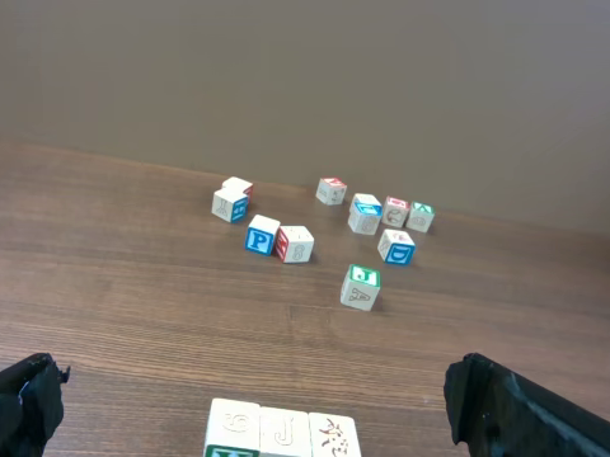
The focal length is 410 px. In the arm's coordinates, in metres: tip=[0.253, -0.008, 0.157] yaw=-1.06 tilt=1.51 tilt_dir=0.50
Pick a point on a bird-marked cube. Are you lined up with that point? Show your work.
Bird-marked cube: at (233, 424)
Where the gripper would land if lowered straight down: below the image
Offset right in the image ≈ 0.010 m
Offset up in the image ≈ 0.086 m
Image right, in the arm's axes = (cos(yaw), sin(yaw)) = (cos(-1.06), sin(-1.06)) = (0.489, -0.872)
Image up, in the arm's axes = (-sin(yaw), cos(yaw)) = (0.872, 0.489)
Move = offset right * image right + offset up * image up = 0.010 * (0.489, -0.872) + 0.086 * (0.872, 0.489) = (0.080, 0.033) m
Target = tip + move = (0.253, -0.008) + (0.080, 0.033) = (0.333, 0.025) m
Length of the move = sqrt(0.080^2 + 0.033^2) = 0.087 m
Lined up (within 0.02 m)? 0.087 >= 0.02, so no
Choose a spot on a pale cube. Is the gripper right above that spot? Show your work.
Pale cube: at (284, 423)
Where the gripper would land if lowered straight down: below the image
Offset right in the image ≈ 0.041 m
Offset up in the image ≈ 0.091 m
Image right, in the arm's axes = (cos(yaw), sin(yaw)) = (cos(-1.06), sin(-1.06)) = (0.489, -0.872)
Image up, in the arm's axes = (-sin(yaw), cos(yaw)) = (0.872, 0.489)
Move = offset right * image right + offset up * image up = 0.041 * (0.489, -0.872) + 0.091 * (0.872, 0.489) = (0.099, 0.009) m
Target = tip + move = (0.253, -0.008) + (0.099, 0.009) = (0.352, 0.001) m
Length of the move = sqrt(0.099^2 + 0.009^2) = 0.099 m
Lined up (within 0.02 m)? 0.099 >= 0.02, so no
